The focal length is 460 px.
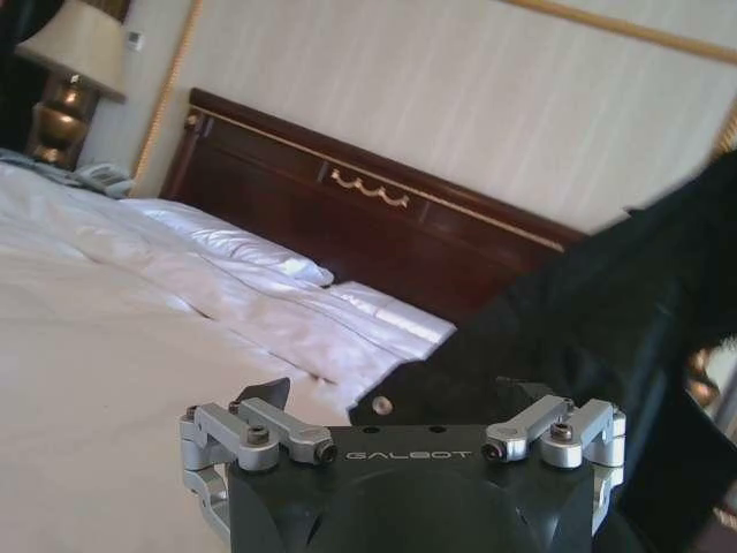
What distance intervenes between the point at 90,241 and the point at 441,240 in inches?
48.91

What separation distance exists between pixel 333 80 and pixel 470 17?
631 mm

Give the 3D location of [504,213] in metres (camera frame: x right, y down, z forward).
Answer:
(0.525, -0.269, 1.781)

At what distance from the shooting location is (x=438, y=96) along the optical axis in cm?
190.5

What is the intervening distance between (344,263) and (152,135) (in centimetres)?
120.6

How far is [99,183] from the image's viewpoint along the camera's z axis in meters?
1.982

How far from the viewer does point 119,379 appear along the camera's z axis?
0.550 metres

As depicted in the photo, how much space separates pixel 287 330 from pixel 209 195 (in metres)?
1.444

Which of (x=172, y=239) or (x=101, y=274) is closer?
(x=101, y=274)

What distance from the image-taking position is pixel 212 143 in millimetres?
2107

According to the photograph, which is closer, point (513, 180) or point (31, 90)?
point (513, 180)

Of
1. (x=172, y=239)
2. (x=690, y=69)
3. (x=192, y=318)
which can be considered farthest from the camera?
(x=690, y=69)

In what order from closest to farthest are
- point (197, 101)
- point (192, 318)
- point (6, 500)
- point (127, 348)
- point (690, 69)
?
point (6, 500), point (127, 348), point (192, 318), point (690, 69), point (197, 101)

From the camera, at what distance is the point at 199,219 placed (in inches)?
71.98

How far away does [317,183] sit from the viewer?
1.984 meters

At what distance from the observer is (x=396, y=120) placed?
6.388 feet

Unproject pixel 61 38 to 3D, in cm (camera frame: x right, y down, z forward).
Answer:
(-133.6, -105.1, 193.9)

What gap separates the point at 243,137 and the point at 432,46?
92.1 centimetres

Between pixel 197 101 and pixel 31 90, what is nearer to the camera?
pixel 197 101

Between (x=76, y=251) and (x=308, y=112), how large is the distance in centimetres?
131.6

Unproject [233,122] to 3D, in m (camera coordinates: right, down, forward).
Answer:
(-0.632, -0.732, 2.070)

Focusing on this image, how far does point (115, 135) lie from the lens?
2301 millimetres

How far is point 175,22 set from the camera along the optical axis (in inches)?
87.33
